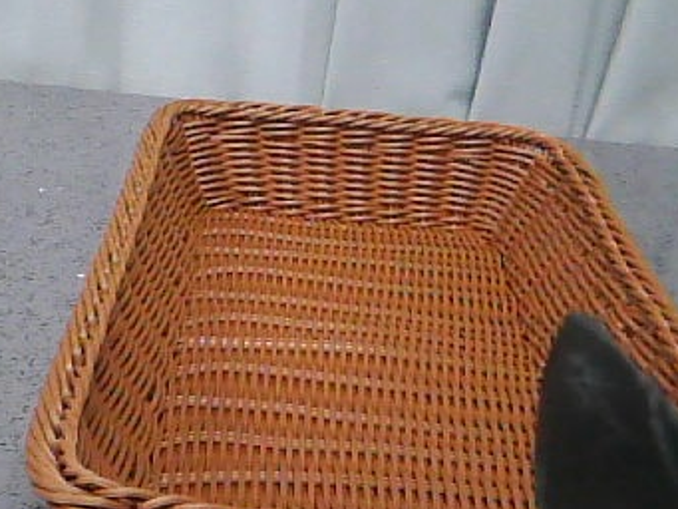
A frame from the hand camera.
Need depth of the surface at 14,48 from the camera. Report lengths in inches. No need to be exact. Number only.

29

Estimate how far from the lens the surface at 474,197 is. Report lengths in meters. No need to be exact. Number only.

0.59

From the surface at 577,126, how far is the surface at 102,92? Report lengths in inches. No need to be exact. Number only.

15

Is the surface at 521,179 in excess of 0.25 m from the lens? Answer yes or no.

yes

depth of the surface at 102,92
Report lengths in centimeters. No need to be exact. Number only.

75

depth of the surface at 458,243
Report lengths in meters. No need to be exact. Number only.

0.58

